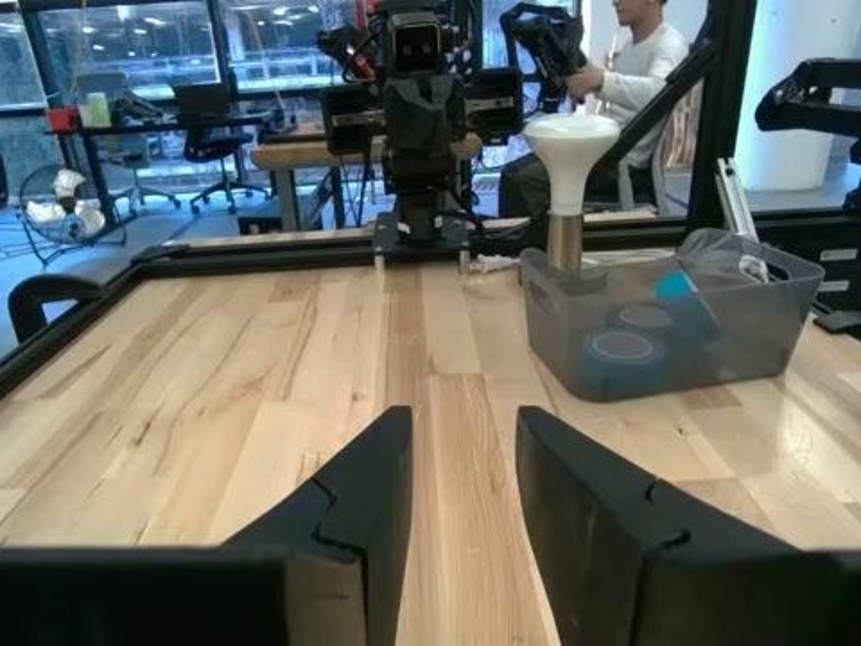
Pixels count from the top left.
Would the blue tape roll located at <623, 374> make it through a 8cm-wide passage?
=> yes
